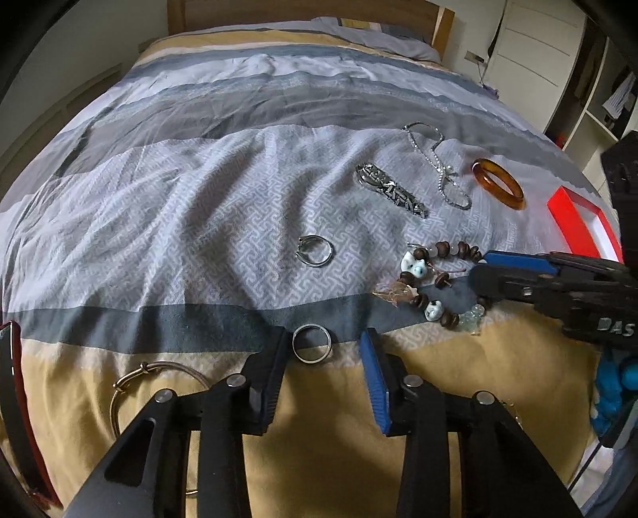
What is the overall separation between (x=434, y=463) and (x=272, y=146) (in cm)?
22.3

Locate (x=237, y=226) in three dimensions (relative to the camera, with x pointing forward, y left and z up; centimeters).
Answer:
(13.6, 5.1, 2.7)

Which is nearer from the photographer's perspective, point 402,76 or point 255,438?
point 255,438

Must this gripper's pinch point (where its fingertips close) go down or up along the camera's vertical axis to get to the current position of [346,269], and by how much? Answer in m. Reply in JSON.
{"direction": "up", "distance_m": 0.036}

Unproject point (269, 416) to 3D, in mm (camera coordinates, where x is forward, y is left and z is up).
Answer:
(68, 18, -47)

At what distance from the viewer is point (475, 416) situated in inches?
2.23

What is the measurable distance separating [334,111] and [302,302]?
0.236 meters

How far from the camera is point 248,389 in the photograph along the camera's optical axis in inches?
2.84

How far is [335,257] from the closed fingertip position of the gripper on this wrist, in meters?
0.044

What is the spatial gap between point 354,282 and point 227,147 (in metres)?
0.159

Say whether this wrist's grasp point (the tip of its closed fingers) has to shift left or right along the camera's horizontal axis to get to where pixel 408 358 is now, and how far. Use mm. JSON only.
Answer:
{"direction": "right", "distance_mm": 41}

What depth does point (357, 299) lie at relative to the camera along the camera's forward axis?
12.4 centimetres

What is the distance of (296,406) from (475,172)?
27.2 centimetres

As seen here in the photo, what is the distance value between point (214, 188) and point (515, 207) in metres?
0.288

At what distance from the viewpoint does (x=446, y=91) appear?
46.1 cm

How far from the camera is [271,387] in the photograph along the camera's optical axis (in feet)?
0.250

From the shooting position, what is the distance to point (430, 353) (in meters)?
0.112

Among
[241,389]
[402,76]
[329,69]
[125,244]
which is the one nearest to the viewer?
[241,389]

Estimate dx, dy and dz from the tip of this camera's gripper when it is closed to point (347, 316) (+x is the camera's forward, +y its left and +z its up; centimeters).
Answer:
(-1.2, -1.2, 1.2)

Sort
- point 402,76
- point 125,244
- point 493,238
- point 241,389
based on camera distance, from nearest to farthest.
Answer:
point 241,389
point 125,244
point 493,238
point 402,76

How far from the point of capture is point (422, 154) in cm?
21.3

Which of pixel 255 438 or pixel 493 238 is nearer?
pixel 255 438

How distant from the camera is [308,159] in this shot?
18.1 cm

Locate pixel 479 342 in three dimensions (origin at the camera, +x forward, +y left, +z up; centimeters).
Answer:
(11.8, -9.0, -4.1)

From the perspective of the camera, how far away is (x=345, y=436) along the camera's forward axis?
0.087 metres

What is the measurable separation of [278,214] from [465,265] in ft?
0.411

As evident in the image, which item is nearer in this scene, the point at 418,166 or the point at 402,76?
the point at 418,166
